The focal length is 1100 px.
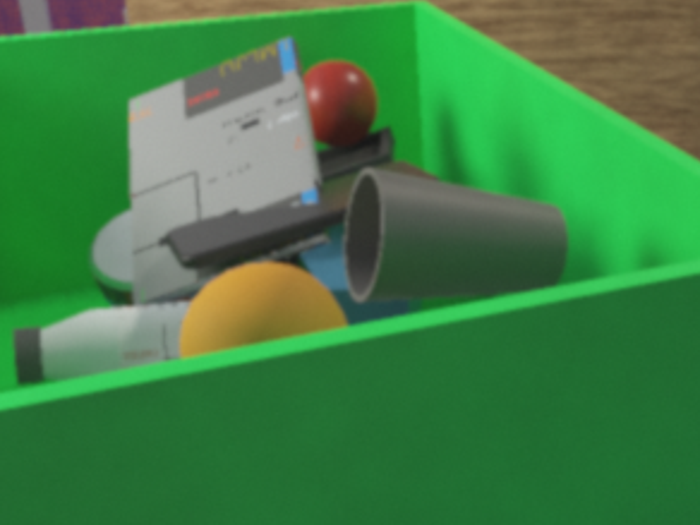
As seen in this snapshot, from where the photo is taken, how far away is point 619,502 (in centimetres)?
45.9

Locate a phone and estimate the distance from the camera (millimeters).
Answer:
[269, 224], 632 millimeters

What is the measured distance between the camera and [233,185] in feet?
2.253

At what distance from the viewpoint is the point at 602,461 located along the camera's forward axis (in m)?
0.448

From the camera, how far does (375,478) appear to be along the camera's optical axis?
0.423 meters

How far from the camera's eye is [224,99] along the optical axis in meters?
0.735

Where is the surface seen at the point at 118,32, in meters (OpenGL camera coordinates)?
(-0.181, 0.184, -0.918)

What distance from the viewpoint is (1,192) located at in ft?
3.105

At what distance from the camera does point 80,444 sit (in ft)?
1.273

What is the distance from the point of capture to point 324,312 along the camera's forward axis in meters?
0.490

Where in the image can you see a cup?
(447, 240)

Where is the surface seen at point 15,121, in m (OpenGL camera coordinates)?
(-0.260, 0.113, -0.927)
